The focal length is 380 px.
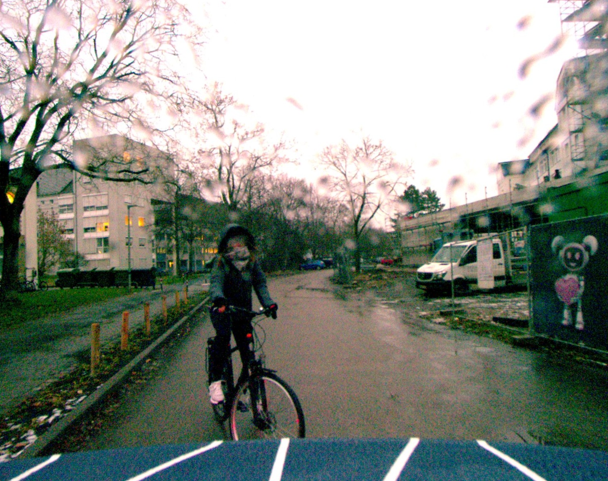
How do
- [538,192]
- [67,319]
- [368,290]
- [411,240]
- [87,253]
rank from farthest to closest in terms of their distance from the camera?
[87,253] > [411,240] > [538,192] > [368,290] > [67,319]

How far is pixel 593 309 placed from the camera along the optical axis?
5324 millimetres

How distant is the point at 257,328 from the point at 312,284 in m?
21.7

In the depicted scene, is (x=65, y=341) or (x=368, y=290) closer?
(x=65, y=341)

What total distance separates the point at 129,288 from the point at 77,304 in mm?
8954

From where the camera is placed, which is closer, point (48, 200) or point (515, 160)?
point (48, 200)

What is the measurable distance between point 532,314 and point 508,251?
1341 mm

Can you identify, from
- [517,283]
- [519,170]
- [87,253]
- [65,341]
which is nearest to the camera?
[517,283]

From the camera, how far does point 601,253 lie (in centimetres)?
524

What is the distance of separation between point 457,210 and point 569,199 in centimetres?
3010

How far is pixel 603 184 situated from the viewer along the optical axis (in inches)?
256

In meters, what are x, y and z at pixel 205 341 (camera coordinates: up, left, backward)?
(-0.84, 0.84, -3.16)

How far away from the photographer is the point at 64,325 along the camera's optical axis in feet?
31.5

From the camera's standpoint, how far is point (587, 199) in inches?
273

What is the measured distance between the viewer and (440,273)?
1547 centimetres

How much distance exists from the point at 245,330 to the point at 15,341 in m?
7.07

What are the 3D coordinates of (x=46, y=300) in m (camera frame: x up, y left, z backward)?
(-2.63, 11.40, -16.27)

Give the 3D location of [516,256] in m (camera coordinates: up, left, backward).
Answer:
(-0.30, -3.81, -7.11)

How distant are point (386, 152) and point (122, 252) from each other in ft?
129

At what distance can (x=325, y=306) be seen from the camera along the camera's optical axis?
1410 cm

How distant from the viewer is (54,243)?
40244 millimetres

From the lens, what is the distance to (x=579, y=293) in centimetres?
558

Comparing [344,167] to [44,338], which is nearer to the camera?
[44,338]
